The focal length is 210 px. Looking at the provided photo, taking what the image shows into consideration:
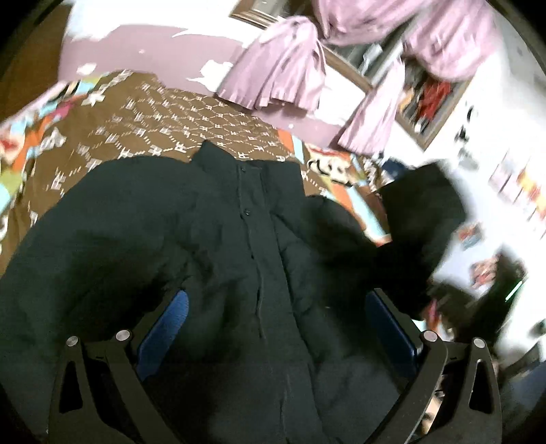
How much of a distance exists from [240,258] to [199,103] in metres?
0.743

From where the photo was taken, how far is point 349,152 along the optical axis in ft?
3.932

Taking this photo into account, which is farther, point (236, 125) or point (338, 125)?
point (338, 125)

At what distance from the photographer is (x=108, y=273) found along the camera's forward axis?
0.145 m

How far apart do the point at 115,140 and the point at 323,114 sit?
1.075m

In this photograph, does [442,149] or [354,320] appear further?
[442,149]

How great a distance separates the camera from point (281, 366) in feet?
0.580

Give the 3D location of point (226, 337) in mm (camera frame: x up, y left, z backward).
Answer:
(-101, 45, -174)

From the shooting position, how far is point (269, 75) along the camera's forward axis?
753 millimetres

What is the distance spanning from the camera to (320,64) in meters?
0.787

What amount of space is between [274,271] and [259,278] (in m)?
0.035

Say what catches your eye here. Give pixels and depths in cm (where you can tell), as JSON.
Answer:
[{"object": "black sleeve", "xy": [420, 219]}, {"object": "large black padded jacket", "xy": [212, 232], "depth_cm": 25.4}, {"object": "brown patterned cover", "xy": [143, 116], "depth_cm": 44.7}]

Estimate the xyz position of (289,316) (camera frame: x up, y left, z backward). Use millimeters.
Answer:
(-107, -20, -241)

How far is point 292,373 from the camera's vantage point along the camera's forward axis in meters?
0.177

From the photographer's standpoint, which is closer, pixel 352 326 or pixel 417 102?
pixel 352 326

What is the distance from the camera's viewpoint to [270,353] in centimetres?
18.2

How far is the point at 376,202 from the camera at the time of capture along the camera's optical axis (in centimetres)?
93.0

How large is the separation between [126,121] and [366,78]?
1224 millimetres
